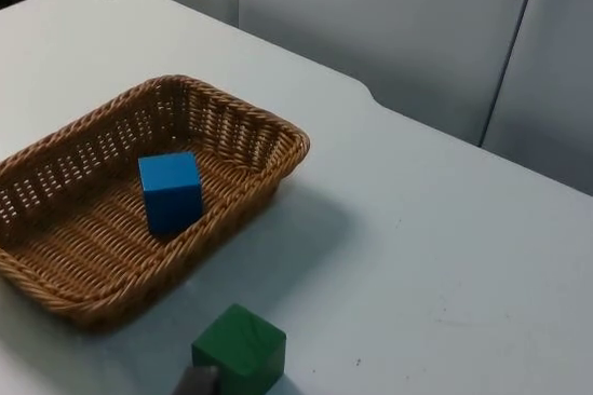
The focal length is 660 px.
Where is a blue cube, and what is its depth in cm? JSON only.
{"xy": [170, 189], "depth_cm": 56.3}
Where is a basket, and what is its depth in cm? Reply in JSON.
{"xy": [65, 296], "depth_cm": 46.9}
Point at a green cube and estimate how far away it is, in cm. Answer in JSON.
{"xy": [239, 356], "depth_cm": 45.6}
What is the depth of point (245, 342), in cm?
46.5
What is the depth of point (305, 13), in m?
0.883
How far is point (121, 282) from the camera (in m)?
0.479
